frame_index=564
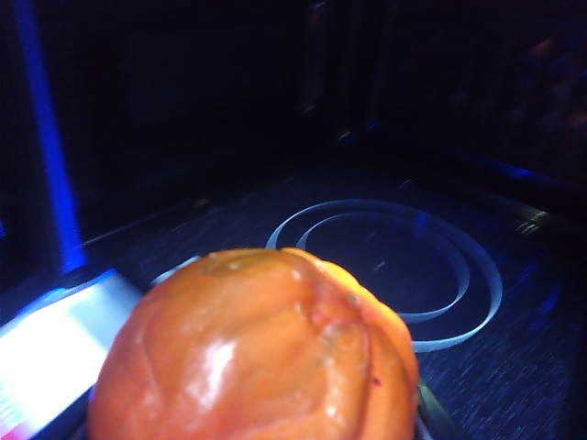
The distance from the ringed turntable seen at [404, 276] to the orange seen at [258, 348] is 228 millimetres.
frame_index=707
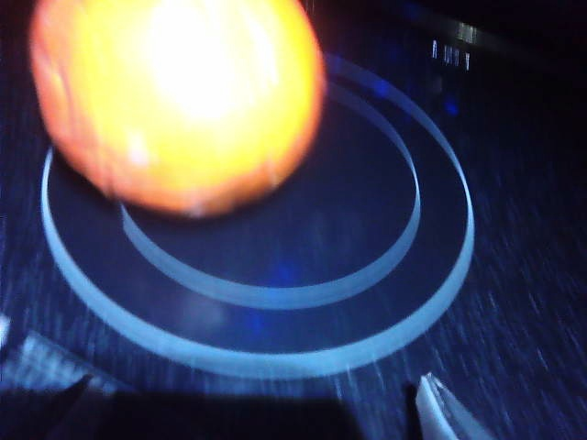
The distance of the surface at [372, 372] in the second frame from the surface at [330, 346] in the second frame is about 14 millimetres.
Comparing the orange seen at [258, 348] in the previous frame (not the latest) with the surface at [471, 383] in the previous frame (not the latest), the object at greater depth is the surface at [471, 383] in the previous frame (not the latest).
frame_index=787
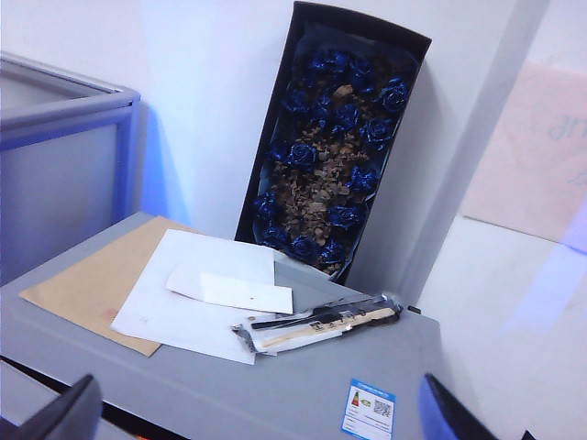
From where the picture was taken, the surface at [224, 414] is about 344 millimetres away.
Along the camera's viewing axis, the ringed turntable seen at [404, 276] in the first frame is 286 millimetres out.
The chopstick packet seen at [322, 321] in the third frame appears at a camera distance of 467 millimetres.
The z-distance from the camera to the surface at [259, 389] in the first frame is 70 millimetres.
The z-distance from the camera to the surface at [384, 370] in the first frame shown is 81 millimetres.
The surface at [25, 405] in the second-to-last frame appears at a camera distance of 100 millimetres.
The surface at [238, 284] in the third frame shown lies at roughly 500 millimetres from the camera.
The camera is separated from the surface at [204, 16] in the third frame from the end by 297 millimetres.
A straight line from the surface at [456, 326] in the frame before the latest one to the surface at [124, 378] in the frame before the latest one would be 97 millimetres long.
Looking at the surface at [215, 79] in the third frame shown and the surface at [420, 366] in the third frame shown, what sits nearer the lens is the surface at [420, 366] in the third frame shown.
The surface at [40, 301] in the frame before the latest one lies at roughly 115 millimetres from the camera.
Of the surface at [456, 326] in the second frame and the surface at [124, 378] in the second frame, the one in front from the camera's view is the surface at [124, 378] in the second frame.
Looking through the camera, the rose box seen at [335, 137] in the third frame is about 703 millimetres away.
